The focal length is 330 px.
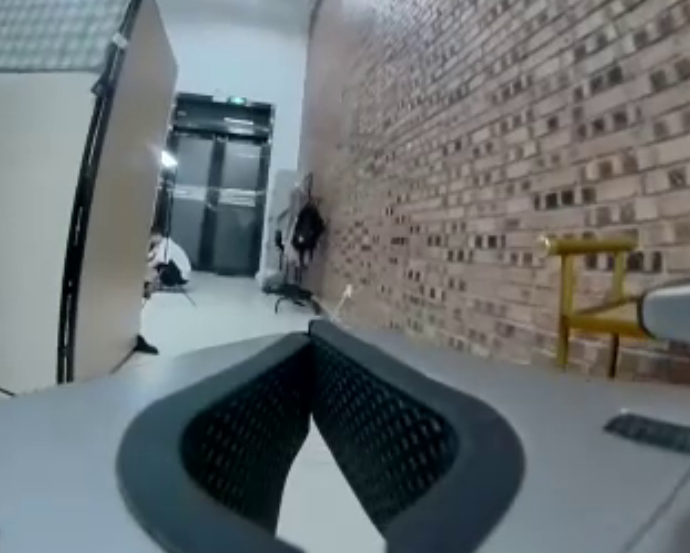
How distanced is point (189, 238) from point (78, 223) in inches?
191.36

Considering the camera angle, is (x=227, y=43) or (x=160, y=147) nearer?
(x=160, y=147)

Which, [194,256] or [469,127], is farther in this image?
[194,256]

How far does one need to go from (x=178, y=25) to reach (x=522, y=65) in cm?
645.2

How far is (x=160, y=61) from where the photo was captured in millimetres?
1338

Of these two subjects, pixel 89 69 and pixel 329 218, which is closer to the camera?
pixel 89 69

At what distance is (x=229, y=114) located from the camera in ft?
17.379

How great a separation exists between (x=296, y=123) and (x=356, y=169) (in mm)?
3537

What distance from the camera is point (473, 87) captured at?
1.243 m

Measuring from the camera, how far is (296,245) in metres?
3.417

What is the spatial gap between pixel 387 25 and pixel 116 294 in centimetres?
249.6

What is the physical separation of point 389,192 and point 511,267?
3.627 feet

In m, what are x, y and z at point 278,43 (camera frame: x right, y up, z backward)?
(-1.222, 4.355, -5.207)

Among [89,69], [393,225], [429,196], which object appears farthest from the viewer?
[393,225]

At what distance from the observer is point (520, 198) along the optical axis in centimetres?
108.8

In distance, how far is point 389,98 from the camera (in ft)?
6.749

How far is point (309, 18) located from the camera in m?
5.283

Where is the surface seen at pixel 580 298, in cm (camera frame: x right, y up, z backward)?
(65.7, -9.8, -89.4)

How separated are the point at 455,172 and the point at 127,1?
5.286ft

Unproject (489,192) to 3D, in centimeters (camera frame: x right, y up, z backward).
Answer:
(56.4, 29.9, -124.0)

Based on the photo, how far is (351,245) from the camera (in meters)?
2.759

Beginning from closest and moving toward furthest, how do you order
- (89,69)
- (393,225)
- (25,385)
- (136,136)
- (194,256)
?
(89,69)
(25,385)
(136,136)
(393,225)
(194,256)

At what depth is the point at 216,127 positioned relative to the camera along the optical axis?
5285 millimetres
